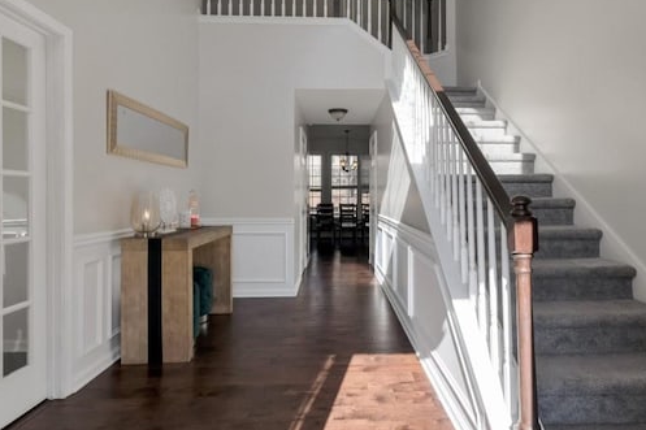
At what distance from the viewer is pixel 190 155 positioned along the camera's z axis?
13.9ft

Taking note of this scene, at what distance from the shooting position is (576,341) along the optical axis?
6.34 feet

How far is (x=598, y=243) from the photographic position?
2.44m

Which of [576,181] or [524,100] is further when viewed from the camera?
[524,100]

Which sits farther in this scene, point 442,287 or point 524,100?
point 524,100

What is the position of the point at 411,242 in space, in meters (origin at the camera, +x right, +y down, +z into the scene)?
(0.67, 0.20, 3.11)

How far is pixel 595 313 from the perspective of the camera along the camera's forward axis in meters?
1.95

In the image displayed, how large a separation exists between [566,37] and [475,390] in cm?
248

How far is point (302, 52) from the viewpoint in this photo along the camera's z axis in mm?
4433

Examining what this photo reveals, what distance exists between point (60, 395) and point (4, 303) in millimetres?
645

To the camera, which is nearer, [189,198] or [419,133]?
[419,133]

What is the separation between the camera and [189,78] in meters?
4.19

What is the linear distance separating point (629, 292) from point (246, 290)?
3.50 metres

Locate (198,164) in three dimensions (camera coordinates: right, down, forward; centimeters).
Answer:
(-130, -54, 444)

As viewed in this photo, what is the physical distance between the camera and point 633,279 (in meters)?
2.17

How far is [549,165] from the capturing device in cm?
304

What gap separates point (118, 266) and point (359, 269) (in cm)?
372

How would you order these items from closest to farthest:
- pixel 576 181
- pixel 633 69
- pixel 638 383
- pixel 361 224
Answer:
pixel 638 383 → pixel 633 69 → pixel 576 181 → pixel 361 224

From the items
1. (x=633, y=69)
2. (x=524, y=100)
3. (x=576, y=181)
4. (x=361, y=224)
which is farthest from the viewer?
(x=361, y=224)

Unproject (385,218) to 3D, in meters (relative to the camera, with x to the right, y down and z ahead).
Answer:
(0.72, 0.04, 4.74)

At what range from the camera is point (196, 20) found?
4.39 m

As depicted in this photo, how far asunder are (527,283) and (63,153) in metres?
2.41

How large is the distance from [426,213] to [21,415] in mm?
2389
